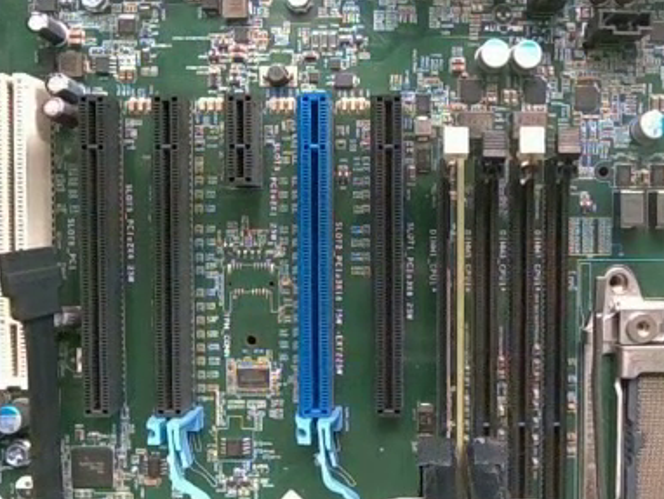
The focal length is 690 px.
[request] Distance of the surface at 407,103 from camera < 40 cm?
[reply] yes
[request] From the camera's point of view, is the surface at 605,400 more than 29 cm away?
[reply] no
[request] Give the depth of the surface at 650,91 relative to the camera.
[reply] From where the picture was taken, the surface at 650,91 is about 19 cm away.
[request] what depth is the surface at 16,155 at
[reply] Measured from the camera, the surface at 16,155 is 19 cm away.
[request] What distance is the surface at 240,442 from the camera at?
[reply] The camera sees the surface at 240,442 at a depth of 21 cm.
